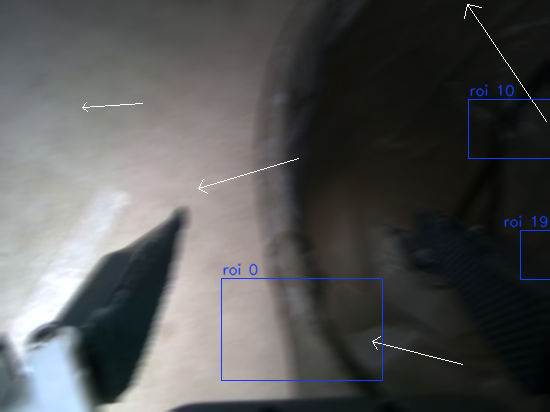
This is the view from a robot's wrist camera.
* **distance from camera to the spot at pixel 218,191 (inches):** 16.9
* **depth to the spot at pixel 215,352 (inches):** 13.8
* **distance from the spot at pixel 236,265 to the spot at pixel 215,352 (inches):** 3.4
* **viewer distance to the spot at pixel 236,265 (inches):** 15.2
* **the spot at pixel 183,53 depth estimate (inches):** 20.9
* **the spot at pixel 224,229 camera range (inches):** 15.9
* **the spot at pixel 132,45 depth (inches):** 21.2
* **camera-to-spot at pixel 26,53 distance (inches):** 20.7
